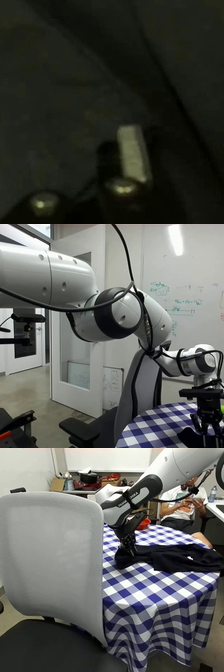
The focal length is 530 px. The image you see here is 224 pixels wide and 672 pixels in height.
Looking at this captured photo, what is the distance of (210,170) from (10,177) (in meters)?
0.077

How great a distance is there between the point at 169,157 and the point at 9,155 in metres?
0.063

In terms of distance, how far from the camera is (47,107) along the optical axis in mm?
202

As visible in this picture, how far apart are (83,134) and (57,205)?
0.080m

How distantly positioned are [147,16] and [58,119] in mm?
51

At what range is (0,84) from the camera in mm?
207

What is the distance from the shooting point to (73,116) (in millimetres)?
199

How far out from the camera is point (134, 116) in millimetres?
193

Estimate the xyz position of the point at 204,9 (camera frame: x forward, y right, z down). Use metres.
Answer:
(0.191, 0.033, -0.037)

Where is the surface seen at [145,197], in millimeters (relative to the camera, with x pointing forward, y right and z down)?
(125, 8, 20)

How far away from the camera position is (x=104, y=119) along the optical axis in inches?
7.69

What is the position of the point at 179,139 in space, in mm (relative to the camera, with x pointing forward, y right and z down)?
(194, 24, 10)

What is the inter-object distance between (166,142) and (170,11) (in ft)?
0.157

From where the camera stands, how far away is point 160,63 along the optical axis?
0.195 metres

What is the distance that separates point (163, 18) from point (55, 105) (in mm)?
52

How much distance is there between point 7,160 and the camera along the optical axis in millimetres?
206

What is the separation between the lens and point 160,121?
0.638 feet

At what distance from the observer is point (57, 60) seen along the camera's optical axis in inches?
7.89
